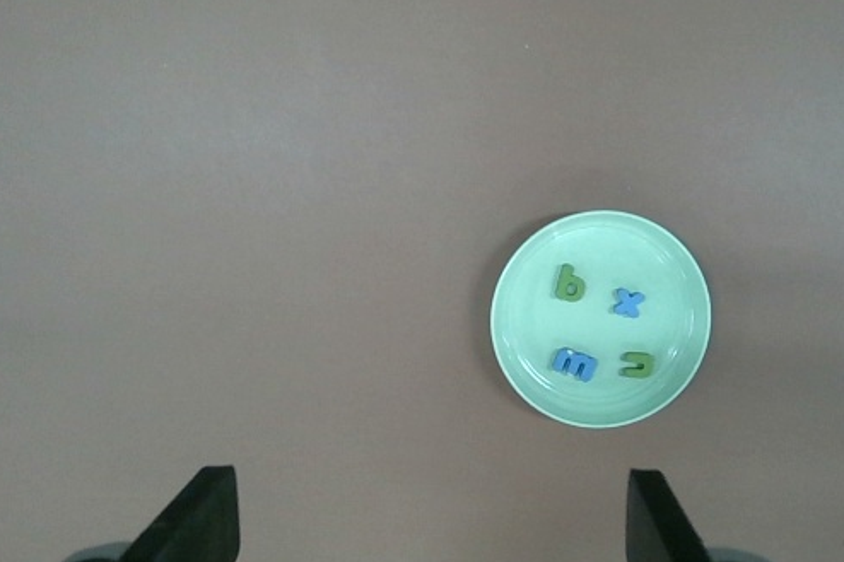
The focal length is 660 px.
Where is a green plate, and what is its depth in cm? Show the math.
Pixel: (602, 301)
Opposite edges: (523, 397), (679, 241)
Span in pixels = sqrt((679 - 523)**2 + (397 - 241)**2) = 221 px
Physical span ~ 20.0 cm
Depth = focal length * physical span / span in pixels = 660 * 20.0 / 221 = 59.7 cm
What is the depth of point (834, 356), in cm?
63.2
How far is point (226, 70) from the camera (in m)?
0.600
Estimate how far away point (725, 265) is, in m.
0.622
